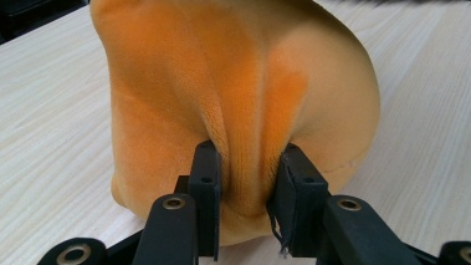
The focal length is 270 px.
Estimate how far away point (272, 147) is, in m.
0.090
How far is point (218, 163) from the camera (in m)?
0.086
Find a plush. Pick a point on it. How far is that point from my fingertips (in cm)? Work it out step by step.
Where the fingertips would meet: pixel (245, 167), depth: about 11.4 cm
Plush: pixel (245, 74), depth: about 8.4 cm
Ahead = object depth - fingertip depth = 8.4 - 11.4 = -3.0 cm
Right of the fingertips: about -0.2 cm
Down from the fingertips: about -3.1 cm
Total distance = sqrt(ahead^2 + right^2 + down^2) = sqrt((-3.0)^2 + (-0.2)^2 + (-3.1)^2) = 4.3 cm
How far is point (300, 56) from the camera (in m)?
0.088
